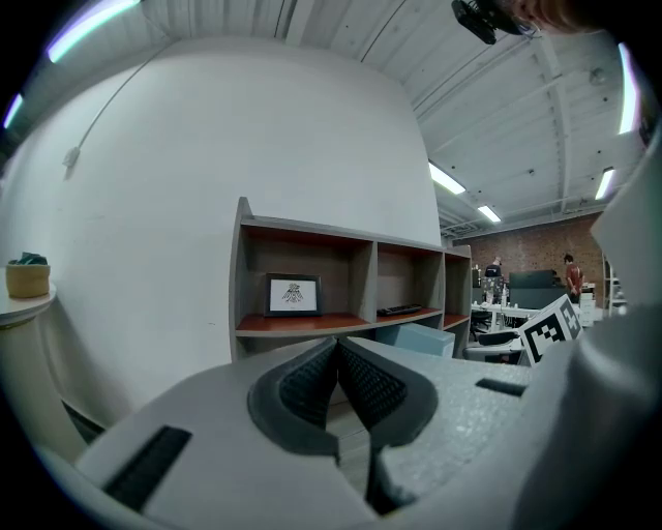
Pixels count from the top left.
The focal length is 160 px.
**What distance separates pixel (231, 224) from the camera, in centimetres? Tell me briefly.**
The camera sees pixel (231, 224) at a depth of 37.8 cm.

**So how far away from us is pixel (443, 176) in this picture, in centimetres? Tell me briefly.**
In this image, the depth of pixel (443, 176) is roughly 156.7 cm.

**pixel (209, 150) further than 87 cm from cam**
nope

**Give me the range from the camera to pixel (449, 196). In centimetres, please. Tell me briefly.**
The depth of pixel (449, 196) is 263.7 cm.

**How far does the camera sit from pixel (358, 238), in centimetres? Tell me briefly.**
The camera is separated from pixel (358, 238) by 35.9 cm.

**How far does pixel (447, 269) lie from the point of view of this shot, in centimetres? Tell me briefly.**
Pixel (447, 269) is at a depth of 67.2 cm.

